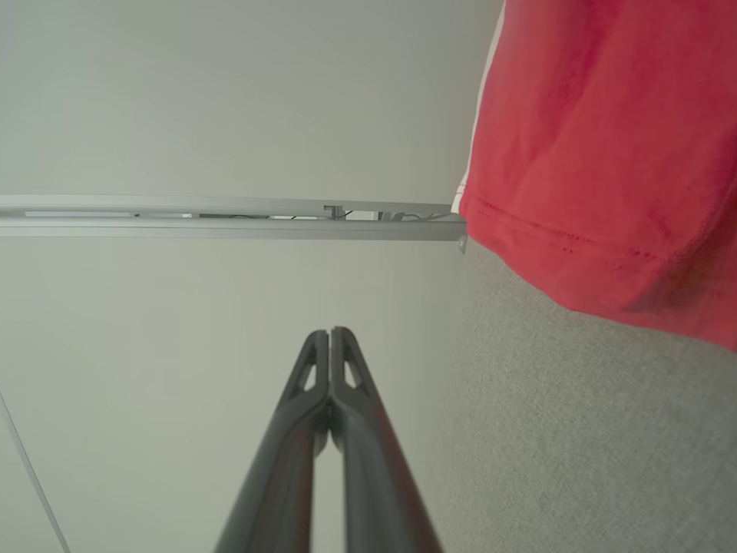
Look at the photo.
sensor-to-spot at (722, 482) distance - 6in.
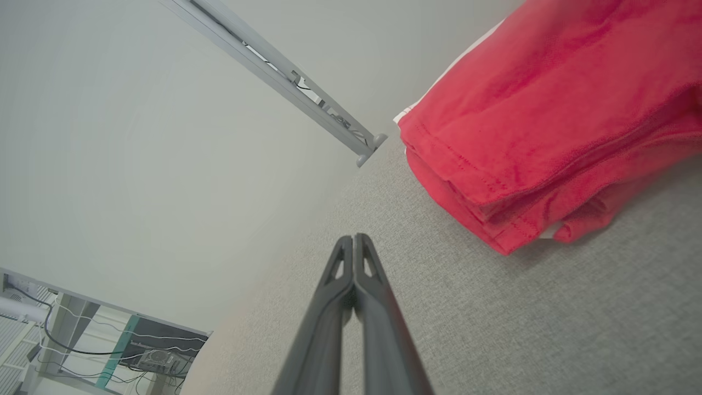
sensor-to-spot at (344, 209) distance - 15in.
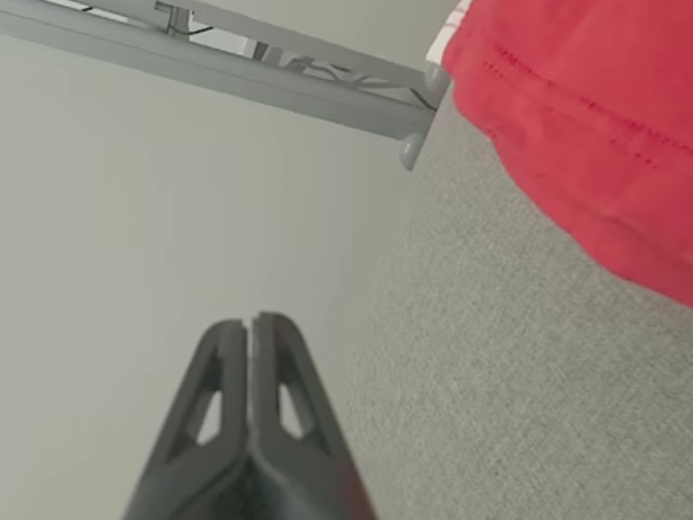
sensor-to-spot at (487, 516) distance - 11in.
